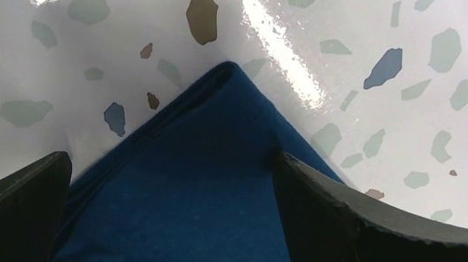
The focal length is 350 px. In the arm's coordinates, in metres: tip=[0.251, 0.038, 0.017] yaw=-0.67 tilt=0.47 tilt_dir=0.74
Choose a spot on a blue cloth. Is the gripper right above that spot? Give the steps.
Blue cloth: pixel (172, 228)
Going straight down, the gripper lands at: (169, 153)
Gap right in the image ≈ 0.001 m
Gap up in the image ≈ -0.043 m
Image right, in the arm's axes = (cos(yaw), sin(yaw)) = (cos(-0.67), sin(-0.67)) = (0.784, -0.621)
Image up, in the arm's axes = (-sin(yaw), cos(yaw)) = (0.621, 0.784)
Move = gap right × image right + gap up × image up = 0.001 × (0.784, -0.621) + (-0.043) × (0.621, 0.784) = (-0.026, -0.034) m
Target = tip + move = (0.251, 0.038) + (-0.026, -0.034) = (0.225, 0.004) m
Length of the move = √((-0.026)² + (-0.034)²) = 0.043 m
Lined up (within 0.02 m)? 0.043 ≥ 0.02, so no
